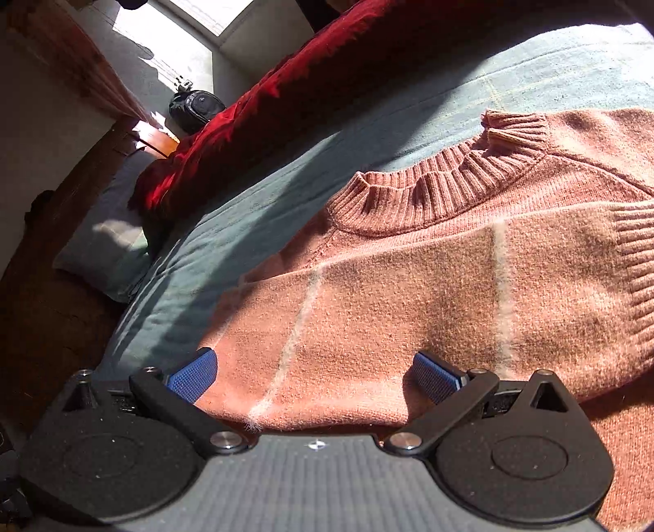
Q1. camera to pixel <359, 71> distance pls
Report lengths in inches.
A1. Its depth is about 16.6 in.

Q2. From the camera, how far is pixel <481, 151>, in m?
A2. I'd say 0.178 m.

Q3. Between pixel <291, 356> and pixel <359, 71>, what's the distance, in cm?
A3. 46.9 cm or so.

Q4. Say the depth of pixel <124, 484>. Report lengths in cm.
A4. Depth: 3.6 cm.

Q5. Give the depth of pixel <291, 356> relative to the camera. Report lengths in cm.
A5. Somewhere near 20.0 cm.

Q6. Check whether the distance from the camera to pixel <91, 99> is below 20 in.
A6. No.

